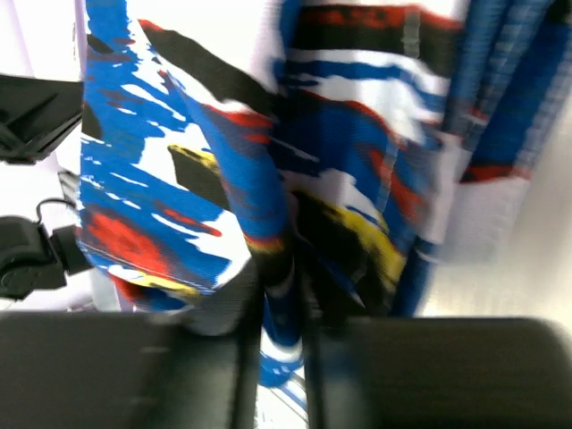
Input: The point at 32,97 closer than the point at 313,15? Reply YES or NO.
Output: NO
Input: I need the actual distance from the point at 412,266 to the point at 471,55, not the on-screen one. No need to be exact.
Output: Approx. 3 inches
Input: How far from the camera would you say the point at 471,55 is? No need to be exact.
Output: Approx. 4 inches
Input: Not the pixel distance, the real one: how far is the point at 51,276 from the point at 32,97? No need to be exact.
Output: Approx. 8 inches
Input: Can you tell me which is farther away, the point at 51,276 or the point at 412,266?
Output: The point at 51,276
Input: Please report the distance between the lens and the point at 241,113. No need to be exact.
Output: Approx. 4 inches
Input: camera to the point at 260,118 distance pls
No need to be exact.
Output: Approx. 4 inches
